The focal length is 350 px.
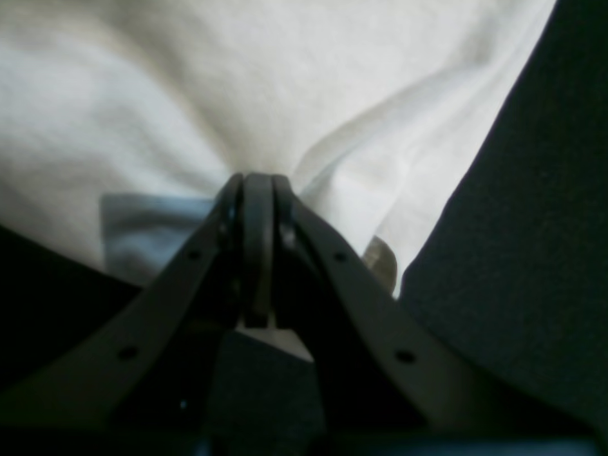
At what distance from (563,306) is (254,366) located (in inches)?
4.65

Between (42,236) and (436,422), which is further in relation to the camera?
(42,236)

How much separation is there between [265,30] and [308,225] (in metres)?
0.07

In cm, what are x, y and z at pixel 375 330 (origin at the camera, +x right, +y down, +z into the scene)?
(1.2, 1.8, 6.4)

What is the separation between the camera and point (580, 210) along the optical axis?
0.14 m

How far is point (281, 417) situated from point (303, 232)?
8.3 cm

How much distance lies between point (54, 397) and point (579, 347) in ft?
0.58

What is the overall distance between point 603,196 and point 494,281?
1.89 inches

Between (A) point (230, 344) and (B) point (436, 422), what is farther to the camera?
(A) point (230, 344)

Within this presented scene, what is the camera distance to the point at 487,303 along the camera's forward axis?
0.14 m

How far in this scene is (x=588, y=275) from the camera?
0.468 feet

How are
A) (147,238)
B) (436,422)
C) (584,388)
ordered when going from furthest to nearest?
(584,388) > (147,238) > (436,422)

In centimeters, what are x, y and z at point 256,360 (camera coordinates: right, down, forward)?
(-1.8, 4.9, 12.8)

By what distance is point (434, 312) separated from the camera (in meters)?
0.14

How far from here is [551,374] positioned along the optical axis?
14.9 centimetres

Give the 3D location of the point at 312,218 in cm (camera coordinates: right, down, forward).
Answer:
(0.2, -0.2, 9.6)

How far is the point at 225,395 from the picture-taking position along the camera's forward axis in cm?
13.0

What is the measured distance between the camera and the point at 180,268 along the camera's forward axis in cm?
7.6

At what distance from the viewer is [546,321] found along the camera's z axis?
0.473 feet

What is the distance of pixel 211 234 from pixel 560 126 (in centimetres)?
12.5

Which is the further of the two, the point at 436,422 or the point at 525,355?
the point at 525,355

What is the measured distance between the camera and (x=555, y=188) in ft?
0.44

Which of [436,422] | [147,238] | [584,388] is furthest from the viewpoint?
[584,388]
